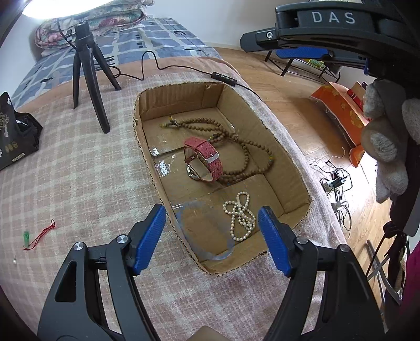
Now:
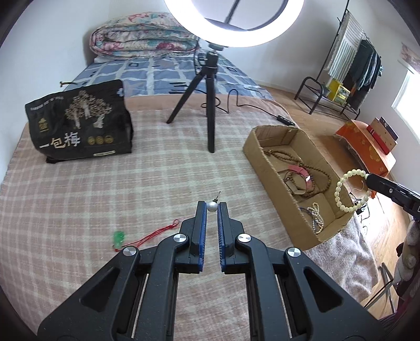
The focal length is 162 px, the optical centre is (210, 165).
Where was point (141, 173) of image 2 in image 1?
[38, 171]
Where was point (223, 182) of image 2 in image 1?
[102, 171]
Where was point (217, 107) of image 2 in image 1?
[128, 76]
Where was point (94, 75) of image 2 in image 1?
[37, 71]
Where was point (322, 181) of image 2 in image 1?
[261, 156]
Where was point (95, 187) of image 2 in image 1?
[13, 192]
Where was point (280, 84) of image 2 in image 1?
hidden
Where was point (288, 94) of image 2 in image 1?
[258, 56]
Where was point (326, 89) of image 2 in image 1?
hidden
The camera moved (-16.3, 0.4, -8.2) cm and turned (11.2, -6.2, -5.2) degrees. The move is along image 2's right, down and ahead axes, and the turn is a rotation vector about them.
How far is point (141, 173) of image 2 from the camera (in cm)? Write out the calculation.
Same point in image 1: (38, 171)
Lens distortion: too large to triangulate
Estimated depth: about 27.1 cm
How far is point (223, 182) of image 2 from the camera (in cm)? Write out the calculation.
Same point in image 1: (102, 171)
Lens distortion: too large to triangulate
Estimated depth: about 29.5 cm
